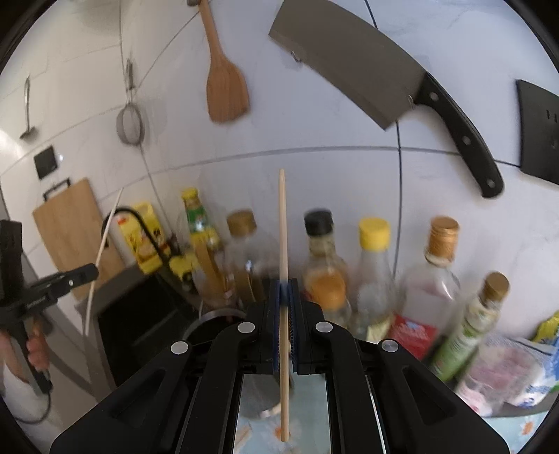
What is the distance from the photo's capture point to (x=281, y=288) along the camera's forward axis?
0.12 metres

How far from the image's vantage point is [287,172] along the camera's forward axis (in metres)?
0.29

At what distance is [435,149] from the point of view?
0.15 metres

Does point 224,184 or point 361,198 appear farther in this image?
point 224,184

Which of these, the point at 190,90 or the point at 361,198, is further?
the point at 190,90

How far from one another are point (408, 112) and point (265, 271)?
238 millimetres

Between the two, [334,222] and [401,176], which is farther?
[334,222]

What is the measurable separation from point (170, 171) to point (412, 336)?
0.64 metres

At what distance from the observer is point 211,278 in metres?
0.33

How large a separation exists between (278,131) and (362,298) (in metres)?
0.23

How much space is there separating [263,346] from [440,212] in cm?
21.3

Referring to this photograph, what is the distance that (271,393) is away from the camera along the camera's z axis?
0.731 feet

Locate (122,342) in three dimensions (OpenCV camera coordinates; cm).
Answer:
(-58.2, 40.9, 56.2)

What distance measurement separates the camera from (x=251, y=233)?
25.8 centimetres

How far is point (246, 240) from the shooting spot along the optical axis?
261mm

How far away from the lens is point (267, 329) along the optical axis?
0.08 meters

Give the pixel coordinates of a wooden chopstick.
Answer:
(283, 244)

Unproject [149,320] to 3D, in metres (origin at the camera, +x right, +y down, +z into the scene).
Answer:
(-0.488, 0.332, 0.658)
